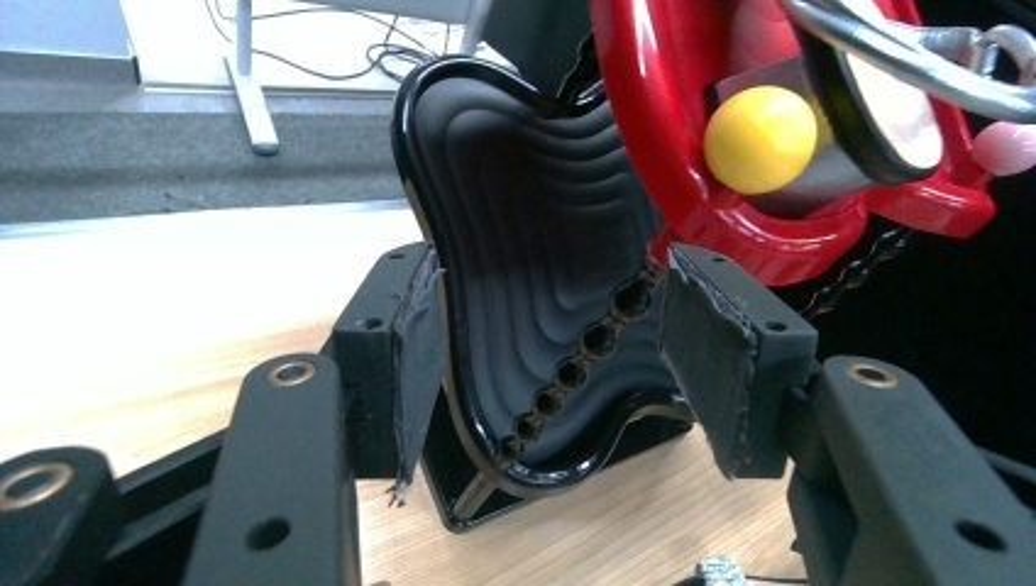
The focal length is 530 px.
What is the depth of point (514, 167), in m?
0.39
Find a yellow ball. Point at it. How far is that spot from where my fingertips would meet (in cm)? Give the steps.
Where the fingertips would meet: at (565, 302), depth ≈ 11.2 cm
Yellow ball: at (761, 130), depth ≈ 15.2 cm
Forward = object depth - fingertip depth = 15.2 - 11.2 = 4.0 cm
Right of the fingertips ≈ 6.0 cm
Down from the fingertips ≈ -4.9 cm
Straight-line distance = √(forward² + right² + down²) = √(4.0² + 6.0² + (-4.9)²) = 8.7 cm
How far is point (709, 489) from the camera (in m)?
0.50
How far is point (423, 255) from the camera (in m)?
0.10
